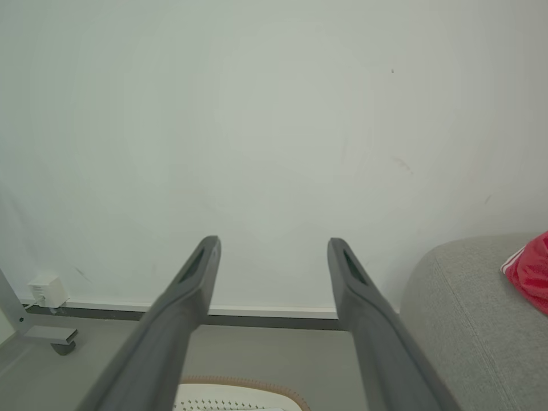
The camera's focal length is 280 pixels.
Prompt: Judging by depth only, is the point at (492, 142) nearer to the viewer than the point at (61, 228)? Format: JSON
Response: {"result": true}

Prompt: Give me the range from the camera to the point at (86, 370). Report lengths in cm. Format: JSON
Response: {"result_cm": 69.8}

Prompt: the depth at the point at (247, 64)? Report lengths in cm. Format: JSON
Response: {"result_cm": 53.4}

